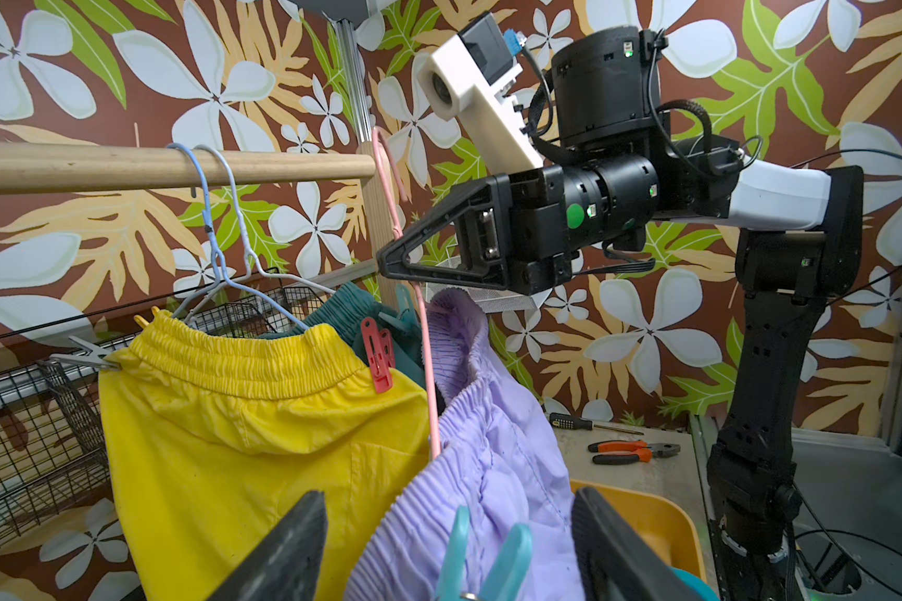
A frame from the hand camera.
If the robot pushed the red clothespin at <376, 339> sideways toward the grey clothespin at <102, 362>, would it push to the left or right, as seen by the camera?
left
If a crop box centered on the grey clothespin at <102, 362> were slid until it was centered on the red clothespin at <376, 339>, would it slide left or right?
right
